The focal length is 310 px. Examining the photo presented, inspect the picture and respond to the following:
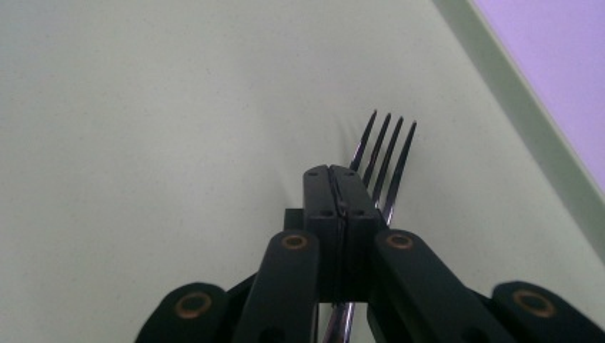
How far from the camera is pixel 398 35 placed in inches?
6.30

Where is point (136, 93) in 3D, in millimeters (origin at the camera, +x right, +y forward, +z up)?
(-80, 148, 37)

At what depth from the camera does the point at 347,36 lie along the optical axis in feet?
0.522

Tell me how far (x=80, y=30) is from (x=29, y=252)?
0.108m

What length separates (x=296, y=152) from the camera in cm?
14.5

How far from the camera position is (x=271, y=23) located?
6.30 inches

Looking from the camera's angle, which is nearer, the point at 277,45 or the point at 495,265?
the point at 495,265

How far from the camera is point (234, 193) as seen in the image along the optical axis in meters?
0.139

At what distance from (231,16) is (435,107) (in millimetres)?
114

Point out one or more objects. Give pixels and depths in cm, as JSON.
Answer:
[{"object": "fork", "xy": [387, 160], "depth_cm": 14.5}]

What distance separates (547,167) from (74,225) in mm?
214

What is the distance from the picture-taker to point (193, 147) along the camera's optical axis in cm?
14.3

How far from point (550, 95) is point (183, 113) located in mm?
185

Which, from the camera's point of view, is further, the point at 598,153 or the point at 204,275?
the point at 598,153

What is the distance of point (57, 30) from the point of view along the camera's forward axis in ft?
0.510

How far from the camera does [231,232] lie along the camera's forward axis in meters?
0.136

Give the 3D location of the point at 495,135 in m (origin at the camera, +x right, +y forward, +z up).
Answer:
(0.094, 0.149, 0.017)

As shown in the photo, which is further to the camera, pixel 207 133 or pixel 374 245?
pixel 207 133
